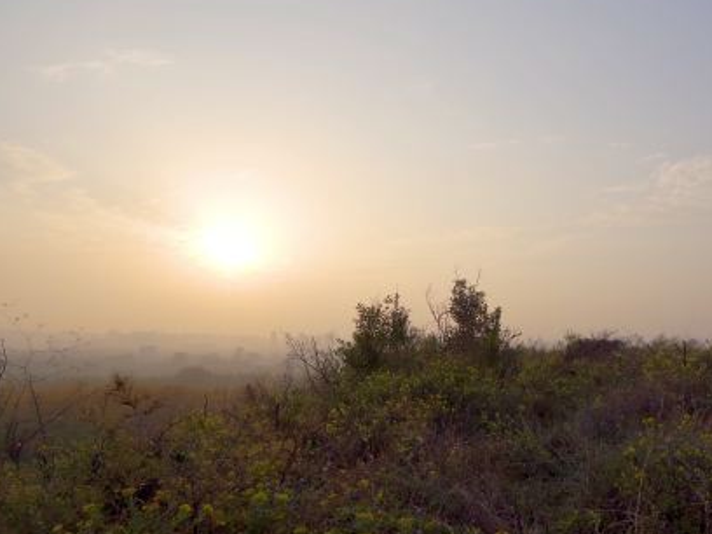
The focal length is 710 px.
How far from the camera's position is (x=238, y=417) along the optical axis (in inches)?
304

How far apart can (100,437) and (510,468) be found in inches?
141

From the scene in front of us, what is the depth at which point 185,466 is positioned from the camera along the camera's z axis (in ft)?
17.7

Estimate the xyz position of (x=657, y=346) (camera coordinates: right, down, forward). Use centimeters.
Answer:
(500, 132, 1133)

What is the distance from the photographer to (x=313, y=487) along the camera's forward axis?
17.3 ft

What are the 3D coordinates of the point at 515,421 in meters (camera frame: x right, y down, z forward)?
(1.83, 1.77, 7.98)

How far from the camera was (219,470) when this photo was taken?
5.28 metres

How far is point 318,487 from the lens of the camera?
5.63 metres

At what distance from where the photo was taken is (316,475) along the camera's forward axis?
5.94m

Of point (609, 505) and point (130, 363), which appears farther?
point (130, 363)

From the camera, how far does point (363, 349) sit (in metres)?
11.3

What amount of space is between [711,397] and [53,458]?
6.63m

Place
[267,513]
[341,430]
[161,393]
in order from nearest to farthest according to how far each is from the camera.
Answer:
[267,513]
[341,430]
[161,393]

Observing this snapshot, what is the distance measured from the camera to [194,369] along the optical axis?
36.1m

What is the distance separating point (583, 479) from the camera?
5417mm

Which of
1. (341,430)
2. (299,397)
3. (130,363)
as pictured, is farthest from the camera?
(130,363)

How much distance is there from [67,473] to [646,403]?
5.67m

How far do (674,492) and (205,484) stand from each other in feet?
10.2

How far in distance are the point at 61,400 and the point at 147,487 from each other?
34.3 feet

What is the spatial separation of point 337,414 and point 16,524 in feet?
13.0

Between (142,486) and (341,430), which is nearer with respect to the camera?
(142,486)

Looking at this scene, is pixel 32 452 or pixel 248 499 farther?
pixel 32 452

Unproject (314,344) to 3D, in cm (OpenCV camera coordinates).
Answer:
(-62, 124, 1146)
